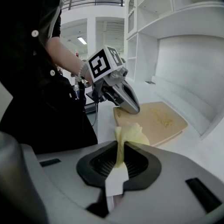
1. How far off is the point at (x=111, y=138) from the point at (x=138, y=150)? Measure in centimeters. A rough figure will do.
12 cm.
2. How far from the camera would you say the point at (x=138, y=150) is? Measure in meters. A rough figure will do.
0.07 m.
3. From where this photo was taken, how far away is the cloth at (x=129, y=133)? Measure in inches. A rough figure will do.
4 in.
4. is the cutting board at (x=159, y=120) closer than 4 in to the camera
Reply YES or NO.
NO.
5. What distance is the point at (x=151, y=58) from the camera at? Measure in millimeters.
493 mm.
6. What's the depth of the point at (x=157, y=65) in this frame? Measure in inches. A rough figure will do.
21 in.
